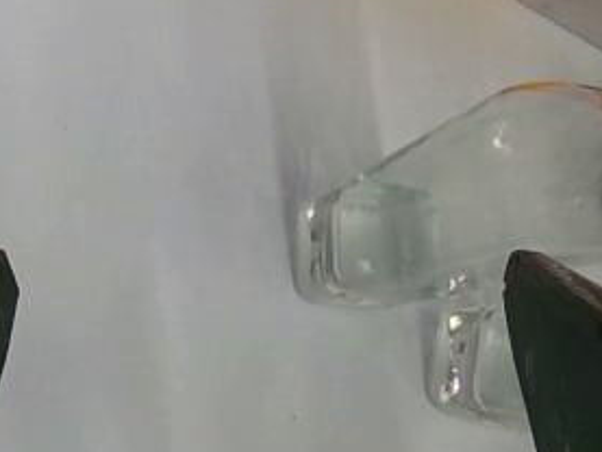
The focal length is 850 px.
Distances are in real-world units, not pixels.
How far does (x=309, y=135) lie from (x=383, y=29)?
0.082 meters

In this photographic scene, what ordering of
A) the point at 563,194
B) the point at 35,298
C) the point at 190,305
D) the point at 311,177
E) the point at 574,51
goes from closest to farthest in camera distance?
1. the point at 563,194
2. the point at 35,298
3. the point at 190,305
4. the point at 311,177
5. the point at 574,51

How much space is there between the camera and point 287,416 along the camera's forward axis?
1.354 feet

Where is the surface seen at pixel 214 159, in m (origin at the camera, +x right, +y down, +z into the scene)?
(-0.044, -0.033, 0.424)

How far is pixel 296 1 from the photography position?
0.460m

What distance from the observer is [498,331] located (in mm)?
447

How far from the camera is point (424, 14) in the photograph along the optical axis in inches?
19.22

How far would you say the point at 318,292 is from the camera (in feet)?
1.386

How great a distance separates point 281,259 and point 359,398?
0.079 metres

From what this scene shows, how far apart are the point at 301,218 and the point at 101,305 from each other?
11.0 centimetres

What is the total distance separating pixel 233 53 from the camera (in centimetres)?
43.9

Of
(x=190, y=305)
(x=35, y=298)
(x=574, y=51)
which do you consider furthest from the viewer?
(x=574, y=51)

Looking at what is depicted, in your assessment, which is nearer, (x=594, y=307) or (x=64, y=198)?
(x=594, y=307)

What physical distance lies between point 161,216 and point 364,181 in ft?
0.328

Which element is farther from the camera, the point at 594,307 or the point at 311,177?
the point at 311,177

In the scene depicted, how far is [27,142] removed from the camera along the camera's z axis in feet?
1.285

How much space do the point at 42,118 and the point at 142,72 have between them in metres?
0.055

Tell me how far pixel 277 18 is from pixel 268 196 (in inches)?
3.91

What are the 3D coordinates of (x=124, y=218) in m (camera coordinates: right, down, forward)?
(-0.084, -0.004, 0.402)

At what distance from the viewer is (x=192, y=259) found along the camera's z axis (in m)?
0.411

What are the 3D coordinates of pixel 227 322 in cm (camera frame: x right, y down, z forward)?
(-3.6, 4.6, 41.1)

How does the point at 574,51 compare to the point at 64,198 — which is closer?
the point at 64,198

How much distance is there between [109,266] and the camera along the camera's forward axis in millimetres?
395
